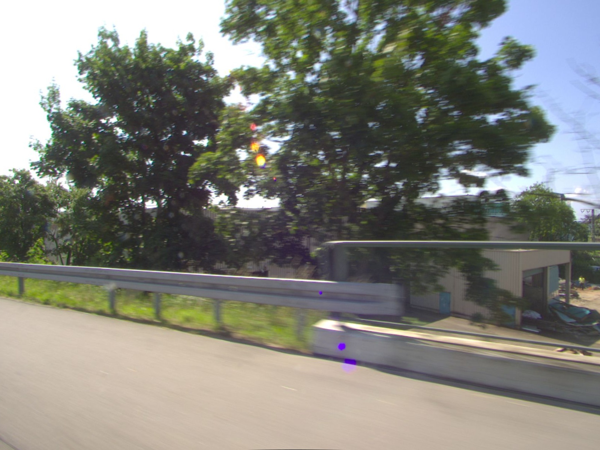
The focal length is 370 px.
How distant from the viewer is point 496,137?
6.34 meters

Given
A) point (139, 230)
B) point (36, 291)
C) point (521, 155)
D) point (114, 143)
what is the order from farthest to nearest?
point (139, 230) → point (114, 143) → point (36, 291) → point (521, 155)

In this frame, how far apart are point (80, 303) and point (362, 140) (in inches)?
232

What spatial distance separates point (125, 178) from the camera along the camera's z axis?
50.2 feet

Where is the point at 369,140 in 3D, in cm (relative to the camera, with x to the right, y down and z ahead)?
(112, -130, 596)

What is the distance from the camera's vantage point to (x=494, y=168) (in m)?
6.17

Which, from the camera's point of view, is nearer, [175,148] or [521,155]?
[521,155]

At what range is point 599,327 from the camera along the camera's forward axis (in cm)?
2871

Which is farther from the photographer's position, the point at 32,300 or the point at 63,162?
the point at 63,162

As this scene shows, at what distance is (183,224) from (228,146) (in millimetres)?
6537

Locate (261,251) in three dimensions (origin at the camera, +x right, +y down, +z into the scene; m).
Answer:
(-1.13, 0.75, 10.81)

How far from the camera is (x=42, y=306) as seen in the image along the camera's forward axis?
6.86 meters

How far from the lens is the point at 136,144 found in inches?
552

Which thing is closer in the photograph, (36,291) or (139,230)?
(36,291)

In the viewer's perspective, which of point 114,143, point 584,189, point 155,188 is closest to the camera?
point 584,189

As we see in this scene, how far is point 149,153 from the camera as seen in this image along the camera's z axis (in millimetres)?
14833

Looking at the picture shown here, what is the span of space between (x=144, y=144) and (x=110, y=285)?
8.15 metres

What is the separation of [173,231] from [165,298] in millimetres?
7246

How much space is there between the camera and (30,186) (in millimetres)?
18544

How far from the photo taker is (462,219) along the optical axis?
954cm

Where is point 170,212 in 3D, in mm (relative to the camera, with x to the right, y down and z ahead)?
(-5533, -495, 15627)

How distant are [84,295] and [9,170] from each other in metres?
15.7

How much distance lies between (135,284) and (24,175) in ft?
59.3
